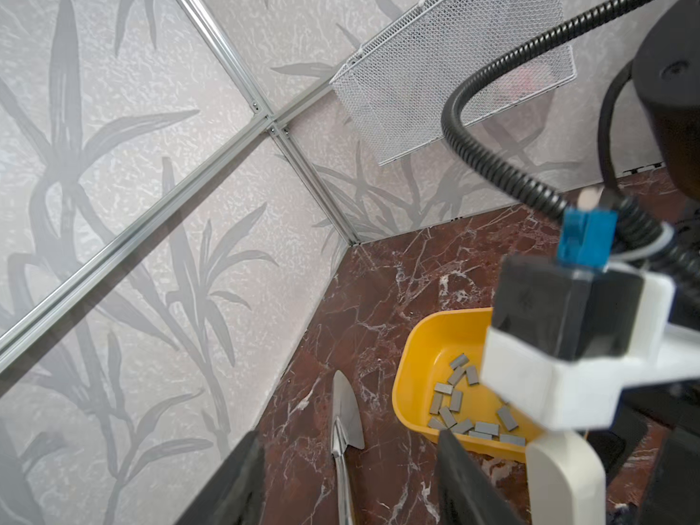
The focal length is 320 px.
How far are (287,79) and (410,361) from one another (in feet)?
2.087

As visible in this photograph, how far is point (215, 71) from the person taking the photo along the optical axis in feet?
2.369

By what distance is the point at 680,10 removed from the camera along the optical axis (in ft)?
0.377

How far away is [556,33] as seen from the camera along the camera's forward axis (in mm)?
167

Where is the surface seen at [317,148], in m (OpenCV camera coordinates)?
(-0.084, -0.275, 0.831)

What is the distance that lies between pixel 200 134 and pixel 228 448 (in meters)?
0.598

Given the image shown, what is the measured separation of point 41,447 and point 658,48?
27.22 inches

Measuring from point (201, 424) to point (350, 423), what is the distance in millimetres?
299

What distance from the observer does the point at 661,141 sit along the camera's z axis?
0.394 ft

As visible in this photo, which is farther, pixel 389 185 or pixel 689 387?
pixel 389 185

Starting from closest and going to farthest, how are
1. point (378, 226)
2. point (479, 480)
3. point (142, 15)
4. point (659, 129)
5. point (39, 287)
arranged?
point (479, 480), point (659, 129), point (39, 287), point (142, 15), point (378, 226)

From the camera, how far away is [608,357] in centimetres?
9.4

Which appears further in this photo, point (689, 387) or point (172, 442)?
point (172, 442)

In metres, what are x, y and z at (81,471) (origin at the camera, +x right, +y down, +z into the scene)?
(-0.389, 0.284, 0.459)

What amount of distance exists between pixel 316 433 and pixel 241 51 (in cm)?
76.5

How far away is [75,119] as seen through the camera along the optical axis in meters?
0.518

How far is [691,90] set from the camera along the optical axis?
0.335 ft

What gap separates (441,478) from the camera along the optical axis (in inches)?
3.32

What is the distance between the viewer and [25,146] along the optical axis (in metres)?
0.467

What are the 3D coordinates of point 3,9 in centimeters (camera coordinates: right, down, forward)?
(-50.5, -34.4, 46.8)

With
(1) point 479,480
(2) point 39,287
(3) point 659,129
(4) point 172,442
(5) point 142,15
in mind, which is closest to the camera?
(1) point 479,480

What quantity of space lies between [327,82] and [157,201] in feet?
1.328

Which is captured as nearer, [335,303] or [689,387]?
[689,387]
